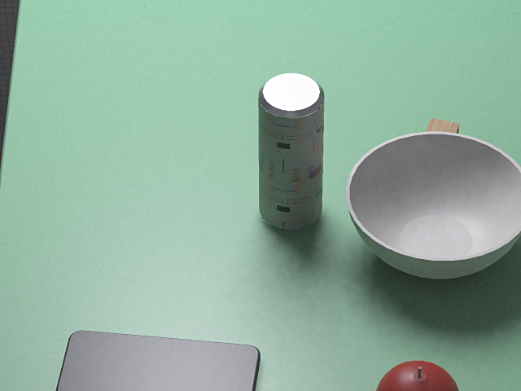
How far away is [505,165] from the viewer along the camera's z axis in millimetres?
1836

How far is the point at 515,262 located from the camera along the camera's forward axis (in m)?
1.82

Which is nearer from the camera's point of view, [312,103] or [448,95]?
[312,103]

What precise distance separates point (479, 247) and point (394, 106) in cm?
19.2

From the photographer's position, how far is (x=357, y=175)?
1.83 meters

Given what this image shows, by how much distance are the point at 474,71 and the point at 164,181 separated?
310mm

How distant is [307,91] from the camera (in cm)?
177.5

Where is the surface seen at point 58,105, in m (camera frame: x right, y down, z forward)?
(-0.179, -0.080, 1.967)

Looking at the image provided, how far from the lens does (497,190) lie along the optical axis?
6.052 ft

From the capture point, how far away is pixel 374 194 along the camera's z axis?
1847 mm

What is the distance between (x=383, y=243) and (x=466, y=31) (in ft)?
1.14

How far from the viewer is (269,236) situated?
72.70 inches

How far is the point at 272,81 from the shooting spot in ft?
5.86

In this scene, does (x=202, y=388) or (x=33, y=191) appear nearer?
(x=202, y=388)

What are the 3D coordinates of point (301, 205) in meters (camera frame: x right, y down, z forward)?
(0.034, 0.008, 1.828)

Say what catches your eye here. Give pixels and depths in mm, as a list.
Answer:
- can [291, 151]: 1784 mm

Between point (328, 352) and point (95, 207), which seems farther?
point (95, 207)

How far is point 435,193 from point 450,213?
0.02 meters
